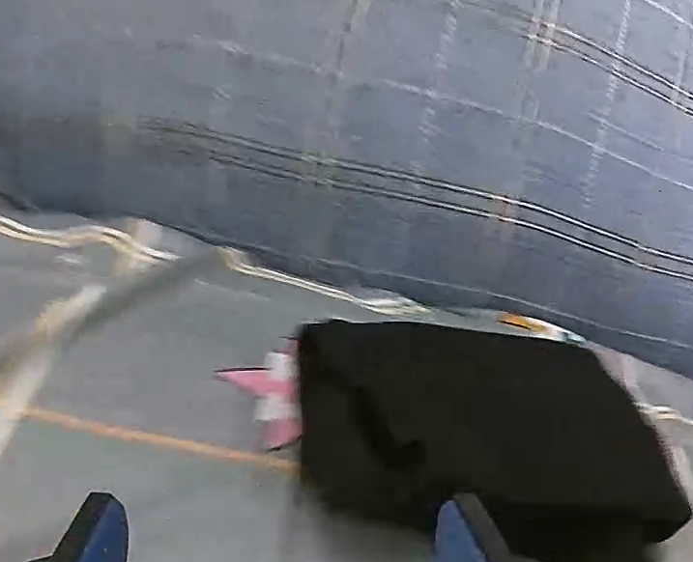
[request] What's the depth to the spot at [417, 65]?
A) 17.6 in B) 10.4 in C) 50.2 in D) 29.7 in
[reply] A) 17.6 in
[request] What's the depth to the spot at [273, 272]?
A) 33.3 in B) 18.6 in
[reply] B) 18.6 in
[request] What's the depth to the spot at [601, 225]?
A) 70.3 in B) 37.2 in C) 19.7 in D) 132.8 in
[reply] C) 19.7 in
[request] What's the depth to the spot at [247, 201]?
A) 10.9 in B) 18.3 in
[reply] B) 18.3 in
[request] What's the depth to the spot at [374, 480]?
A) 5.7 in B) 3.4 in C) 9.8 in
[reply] C) 9.8 in
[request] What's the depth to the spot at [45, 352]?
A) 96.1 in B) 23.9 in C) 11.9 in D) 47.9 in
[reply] C) 11.9 in
